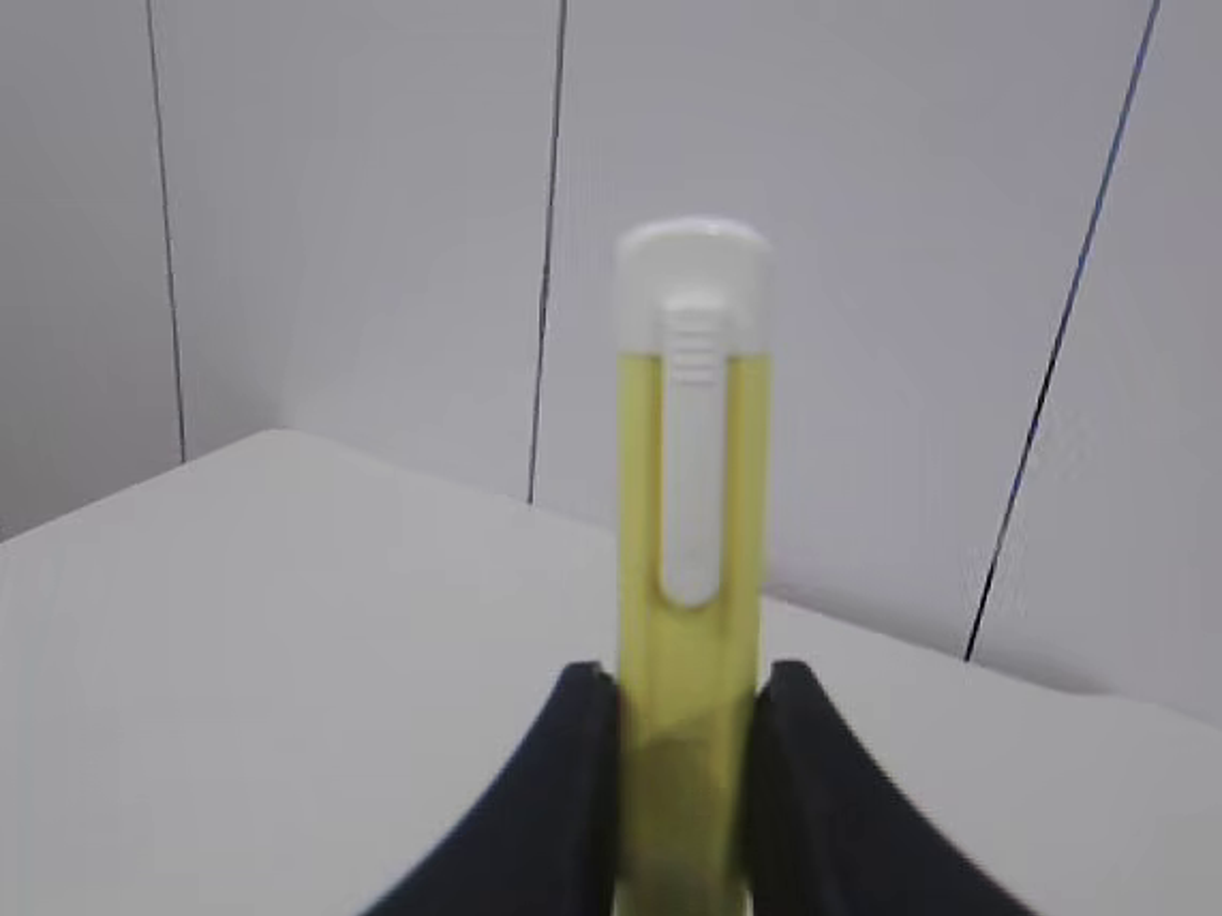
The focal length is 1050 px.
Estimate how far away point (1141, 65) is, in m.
0.651
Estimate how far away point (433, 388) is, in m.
0.959
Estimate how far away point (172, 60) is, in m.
0.930
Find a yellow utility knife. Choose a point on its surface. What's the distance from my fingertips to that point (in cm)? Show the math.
Where the fingertips would meet: pixel (679, 693), depth ≈ 12.1 cm
Yellow utility knife: pixel (692, 279), depth ≈ 9.7 cm
Ahead = object depth − fingertip depth = 9.7 − 12.1 = -2.4 cm
Right of the fingertips ≈ 0.1 cm
Down from the fingertips ≈ -4.3 cm
Distance = √(ahead² + right² + down²) = √((-2.4)² + 0.1² + (-4.3)²) = 4.9 cm
